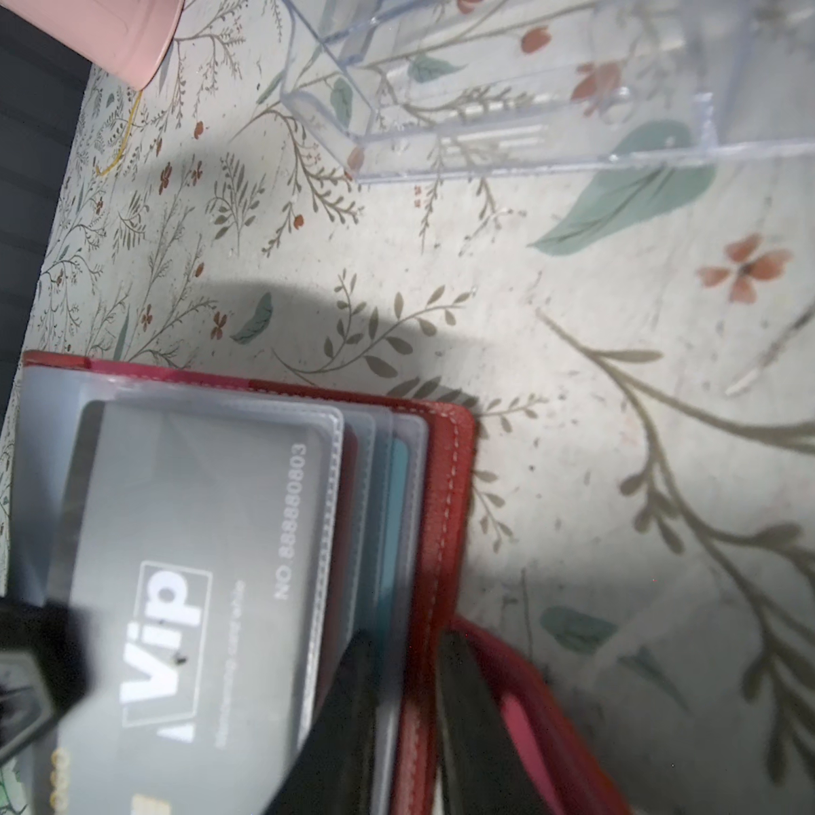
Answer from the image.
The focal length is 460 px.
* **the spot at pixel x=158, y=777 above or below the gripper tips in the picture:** below
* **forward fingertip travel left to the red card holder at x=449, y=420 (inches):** 1.0
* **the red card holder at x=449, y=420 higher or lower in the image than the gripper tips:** higher
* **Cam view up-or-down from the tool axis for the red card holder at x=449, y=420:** up
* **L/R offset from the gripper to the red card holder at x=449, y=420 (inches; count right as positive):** 0.3
